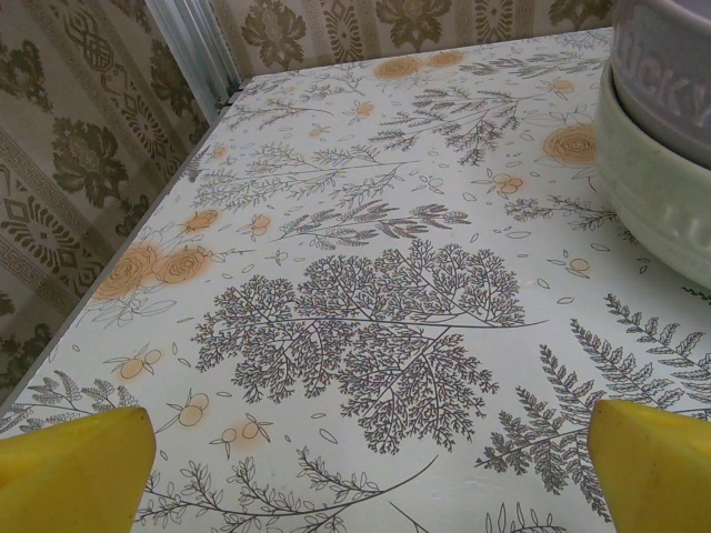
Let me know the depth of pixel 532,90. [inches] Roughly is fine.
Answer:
About 12 inches
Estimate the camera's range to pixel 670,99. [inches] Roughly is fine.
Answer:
About 5 inches
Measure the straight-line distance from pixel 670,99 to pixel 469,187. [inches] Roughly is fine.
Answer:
About 5 inches
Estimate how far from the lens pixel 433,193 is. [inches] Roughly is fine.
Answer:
About 10 inches
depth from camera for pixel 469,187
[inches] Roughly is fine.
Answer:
About 10 inches
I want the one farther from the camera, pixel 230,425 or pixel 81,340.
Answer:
Pixel 81,340
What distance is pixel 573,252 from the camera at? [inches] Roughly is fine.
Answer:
About 8 inches
